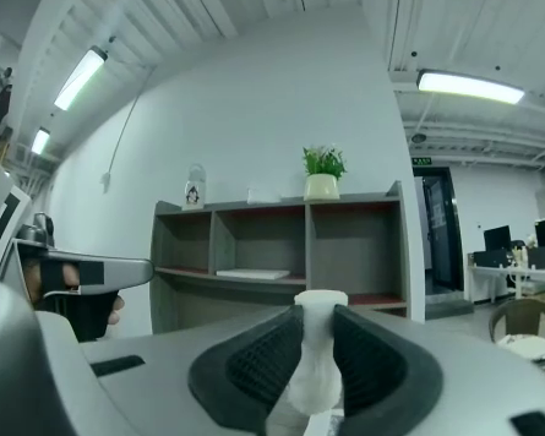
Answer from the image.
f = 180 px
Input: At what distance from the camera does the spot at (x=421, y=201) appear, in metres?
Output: 2.922
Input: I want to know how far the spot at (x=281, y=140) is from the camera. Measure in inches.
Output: 27.3
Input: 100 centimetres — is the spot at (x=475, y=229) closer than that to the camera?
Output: nope
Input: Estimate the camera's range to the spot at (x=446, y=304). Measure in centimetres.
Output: 184.4
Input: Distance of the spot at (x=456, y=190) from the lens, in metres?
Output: 2.124
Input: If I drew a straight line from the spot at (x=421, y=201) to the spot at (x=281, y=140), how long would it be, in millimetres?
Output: 3676
